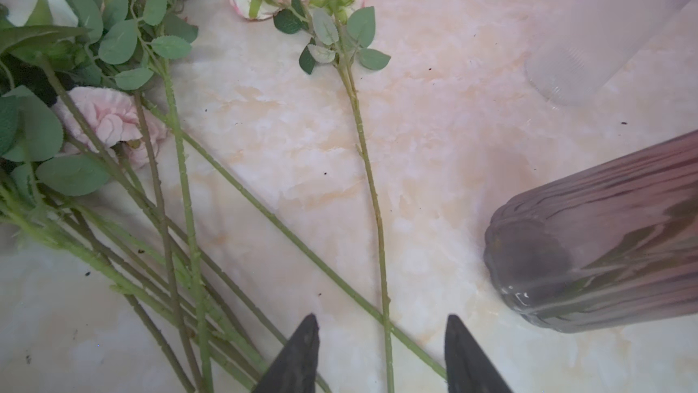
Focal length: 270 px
Prompt: Which has fewer pixel columns between it and the image's left edge: the stem at (345, 70) or the pale pink flower at (109, 111)?
A. the stem B. the pale pink flower
Response: B

Prompt: Of the stem at (345, 70) or the pale pink flower at (109, 111), which would a right-moving sweep hit last?
A. the pale pink flower B. the stem
Response: B

